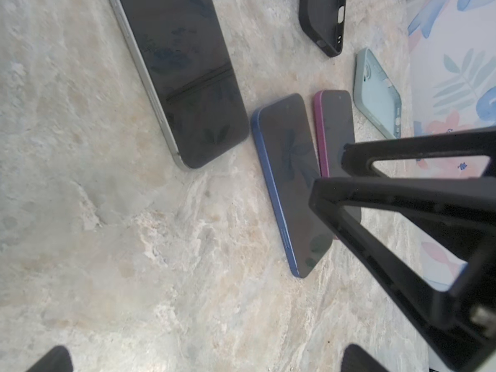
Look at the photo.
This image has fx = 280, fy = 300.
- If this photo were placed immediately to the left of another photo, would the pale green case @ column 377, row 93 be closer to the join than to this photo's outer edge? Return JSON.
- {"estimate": "yes"}
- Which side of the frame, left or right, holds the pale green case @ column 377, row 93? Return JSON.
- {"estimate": "right"}
